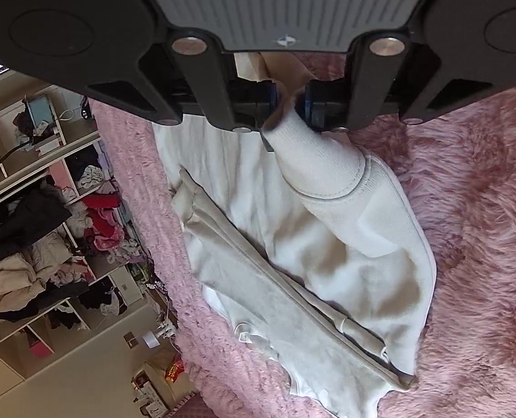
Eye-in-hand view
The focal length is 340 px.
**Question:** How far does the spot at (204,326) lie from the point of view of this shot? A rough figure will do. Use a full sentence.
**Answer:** Looking through the camera, the spot at (204,326) is about 1.1 meters away.

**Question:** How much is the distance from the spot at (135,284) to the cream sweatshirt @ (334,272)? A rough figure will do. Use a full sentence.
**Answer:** The straight-line distance between the spot at (135,284) and the cream sweatshirt @ (334,272) is 3.0 meters.

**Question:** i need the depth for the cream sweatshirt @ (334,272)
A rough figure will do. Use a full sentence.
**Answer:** The camera is separated from the cream sweatshirt @ (334,272) by 0.3 meters.

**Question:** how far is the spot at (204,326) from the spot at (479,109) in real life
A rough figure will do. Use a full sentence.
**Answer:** The real-world distance between the spot at (479,109) and the spot at (204,326) is approximately 1.1 meters.

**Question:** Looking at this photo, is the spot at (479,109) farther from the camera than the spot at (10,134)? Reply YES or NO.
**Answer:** NO

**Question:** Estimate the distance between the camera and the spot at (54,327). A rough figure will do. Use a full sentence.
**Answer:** The distance from the camera to the spot at (54,327) comes out to 2.8 meters.

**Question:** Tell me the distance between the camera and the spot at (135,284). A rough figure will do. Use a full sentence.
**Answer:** The camera is separated from the spot at (135,284) by 3.0 meters.

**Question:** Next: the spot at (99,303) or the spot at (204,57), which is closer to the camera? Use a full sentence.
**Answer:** Of the spot at (99,303) and the spot at (204,57), the one in front from the camera's view is the spot at (204,57).

